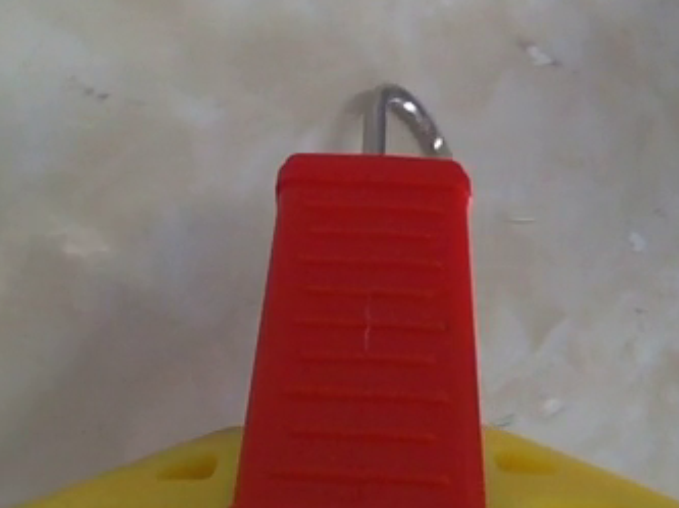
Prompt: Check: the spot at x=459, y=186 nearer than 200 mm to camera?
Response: yes

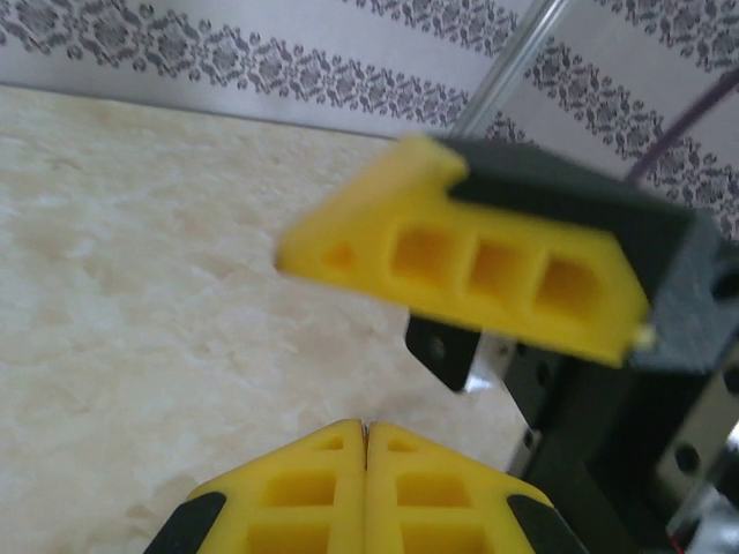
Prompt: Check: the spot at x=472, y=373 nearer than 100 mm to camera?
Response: no

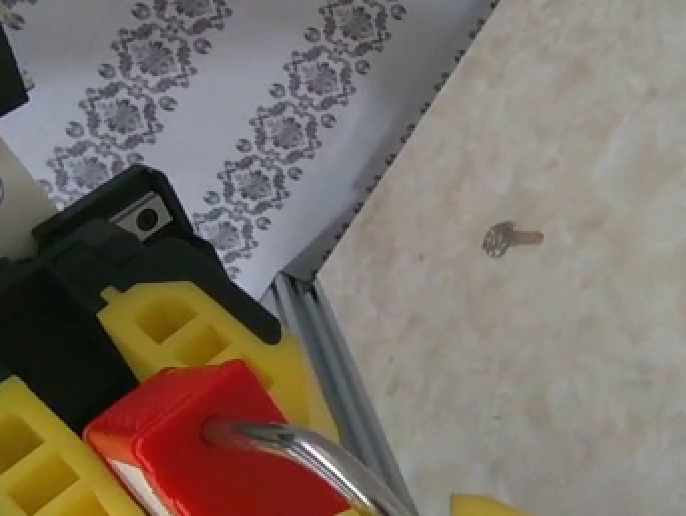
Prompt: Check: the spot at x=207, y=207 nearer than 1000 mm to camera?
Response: yes

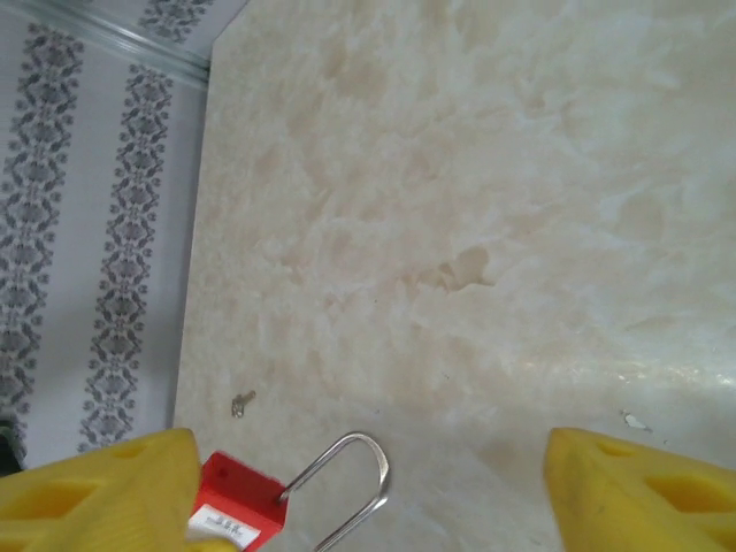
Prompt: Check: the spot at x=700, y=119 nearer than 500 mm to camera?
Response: yes

